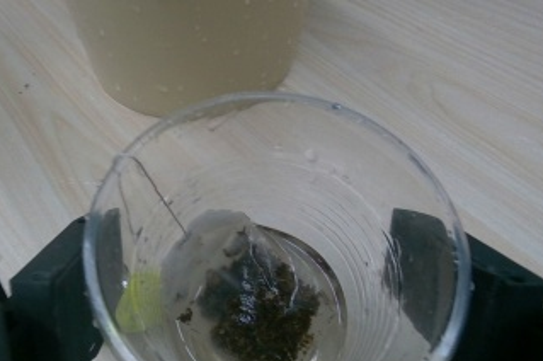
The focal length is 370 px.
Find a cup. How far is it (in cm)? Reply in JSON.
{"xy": [177, 53], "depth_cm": 17.7}
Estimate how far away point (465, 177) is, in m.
0.189
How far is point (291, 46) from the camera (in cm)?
21.6
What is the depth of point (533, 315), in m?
0.065
